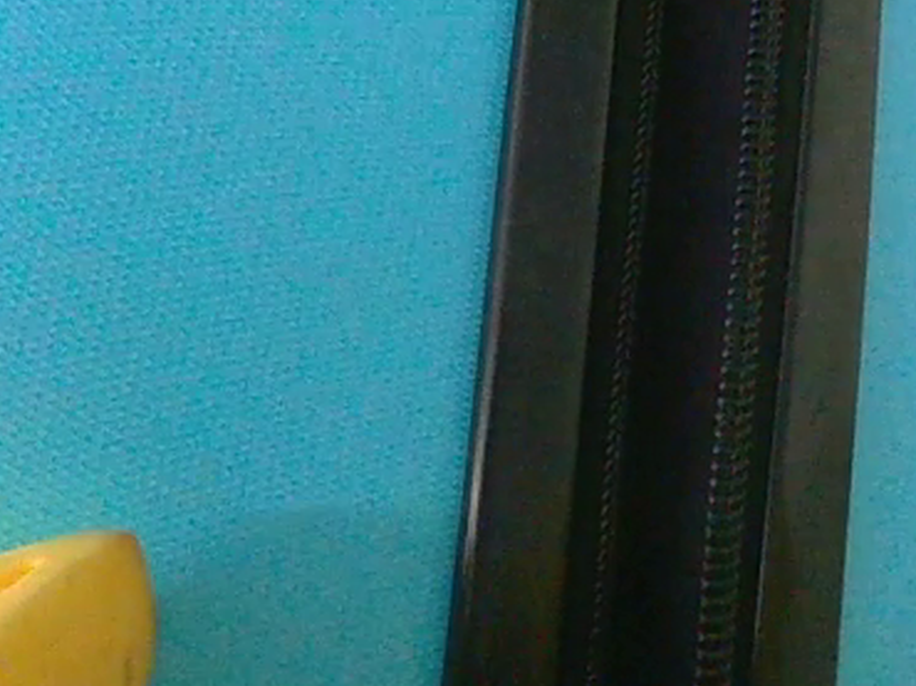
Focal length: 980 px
Tell me the sideways offset of the zipper track at (719,593) relative to the end effector.
Right 0.7 inches
Find the gripper-frame vertical offset from the pointing axis to the zipper track at (719,593).
Down 0.3 inches
